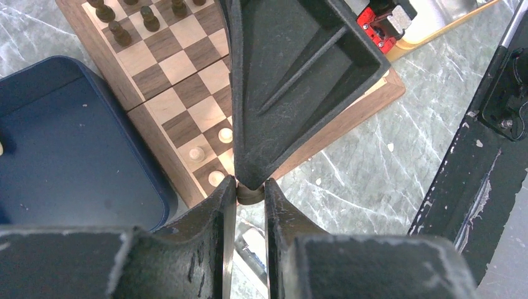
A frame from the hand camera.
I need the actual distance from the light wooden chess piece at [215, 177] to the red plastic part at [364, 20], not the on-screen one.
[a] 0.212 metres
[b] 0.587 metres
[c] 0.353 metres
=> a
